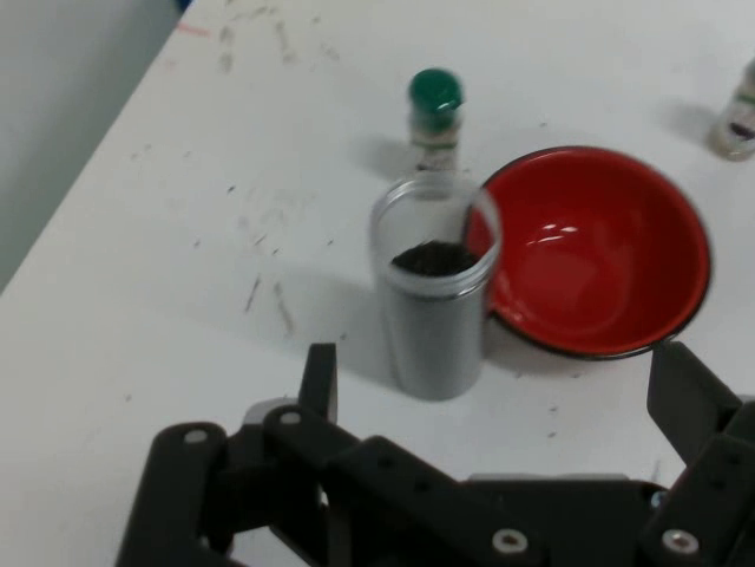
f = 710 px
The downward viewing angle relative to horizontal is 64°.
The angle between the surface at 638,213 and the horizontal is 61°.
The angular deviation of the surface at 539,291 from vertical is 88°.
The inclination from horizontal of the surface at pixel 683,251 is 64°.
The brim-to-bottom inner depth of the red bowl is 5.7 cm.
